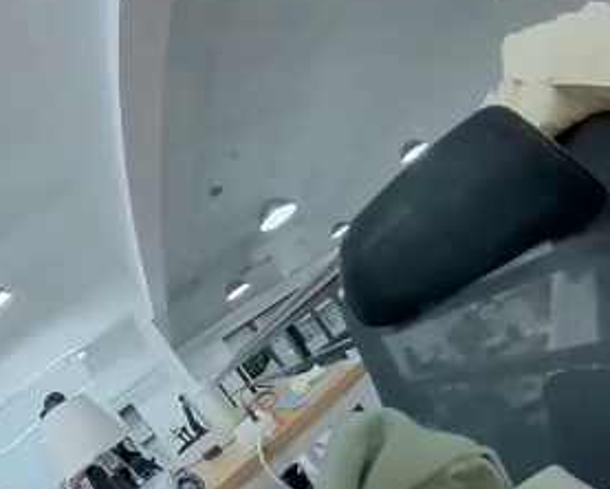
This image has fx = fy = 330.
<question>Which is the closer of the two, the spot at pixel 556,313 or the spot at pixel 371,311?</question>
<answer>the spot at pixel 556,313</answer>
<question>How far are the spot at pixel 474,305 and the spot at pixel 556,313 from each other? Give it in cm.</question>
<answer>10.7cm</answer>
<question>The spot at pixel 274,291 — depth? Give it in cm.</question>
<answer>715.4cm</answer>
